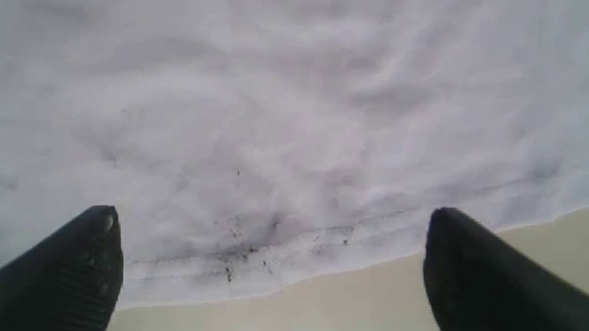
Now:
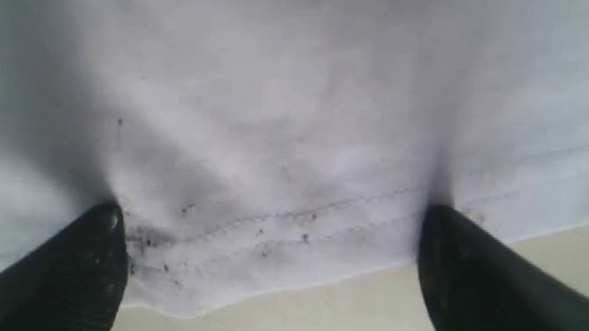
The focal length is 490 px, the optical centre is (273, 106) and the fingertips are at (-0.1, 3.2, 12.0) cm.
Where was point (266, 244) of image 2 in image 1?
[320, 246]
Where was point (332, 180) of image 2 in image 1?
[363, 207]
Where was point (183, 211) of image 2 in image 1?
[273, 226]
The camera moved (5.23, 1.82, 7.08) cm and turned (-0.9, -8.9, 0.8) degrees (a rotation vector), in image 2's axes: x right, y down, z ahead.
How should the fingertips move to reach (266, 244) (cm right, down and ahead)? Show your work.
Match in image 1: (320, 246)
Lens distortion: small
Corrected for the turn = (320, 246) rotated by (0.9, 8.9, -0.8) degrees = (400, 240)
Shift in x = 400 - 266 = 134 px
Pixels from centre = 400 - 273 = 127 px
Depth = (focal length * move right - pixels from centre * move ahead) / shift = (490 * 5.23 - 127 * 7.08) / 134 = (2562.7 - 899.16) / 134 = 1663.54 / 134 = 12.4 cm
Right of the camera = (x - centre x) * depth / focal length = (266 - 273) * 12.4 / 490 = -0.2 cm
Down from the camera = (y - centre y) * depth / focal length = (244 - 106) * 12.4 / 490 = 3.5 cm
From the fingertips = (right, down, depth) - fingertips = (-0.2, 3.5, 12.4) - (-0.1, 3.2, 12.0) = (-0.1, 0.3, 0.4) cm
Between the fingers? yes
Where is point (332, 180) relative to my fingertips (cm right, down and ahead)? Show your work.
Match in image 1: (363, 207)
Lens distortion: small
Corrected for the turn = (363, 207) rotated by (0.9, 8.9, -0.8) degrees = (446, 201)
Shift in x = 446 - 332 = 114 px
Pixels from centre = 446 - 273 = 173 px
Depth = (focal length * move right - pixels from centre * move ahead) / shift = (490 * 5.23 - 173 * 7.08) / 114 = (2562.7 - 1224.84) / 114 = 1337.86 / 114 = 11.7 cm
Right of the camera = (x - centre x) * depth / focal length = (332 - 273) * 11.7 / 490 = 1.4 cm
Down from the camera = (y - centre y) * depth / focal length = (180 - 106) * 11.7 / 490 = 1.8 cm
From the fingertips = (right, down, depth) - fingertips = (1.4, 1.8, 11.7) - (-0.1, 3.2, 12.0) = (1.5, -1.4, -0.3) cm
Between the fingers? maybe
